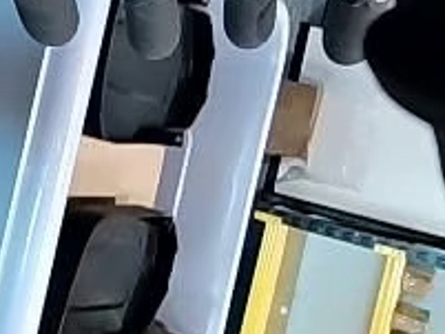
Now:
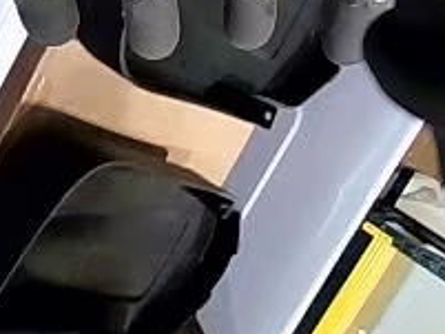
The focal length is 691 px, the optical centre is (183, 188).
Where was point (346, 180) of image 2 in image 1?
[248, 159]
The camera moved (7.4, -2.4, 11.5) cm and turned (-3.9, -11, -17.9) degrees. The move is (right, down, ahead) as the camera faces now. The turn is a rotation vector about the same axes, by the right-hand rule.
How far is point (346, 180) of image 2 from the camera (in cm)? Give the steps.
In image 1: (248, 159)
Lens distortion: small
Without the rotation = (248, 159) rotated by (3.9, 11, 17.9) degrees = (398, 154)
Disparity in x = 398 − 346 = 52 px
Pixels from centre = 398 − 183 = 215 px
Depth = (focal length × move right − pixels from centre × move ahead) / disparity = (691 × 7.4 − 215 × 11.5) / 52 = (5113.4 − 2472.5) / 52 = 2640.9 / 52 = 50.8 cm
